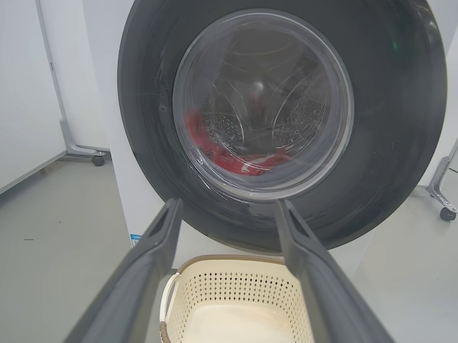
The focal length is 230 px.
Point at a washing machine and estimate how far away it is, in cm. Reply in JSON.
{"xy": [274, 98], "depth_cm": 41.0}
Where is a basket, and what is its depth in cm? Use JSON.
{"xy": [235, 303], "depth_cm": 53.4}
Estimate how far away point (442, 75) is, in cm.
23.1
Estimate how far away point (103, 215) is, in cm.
74.7
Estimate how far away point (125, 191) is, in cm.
52.3
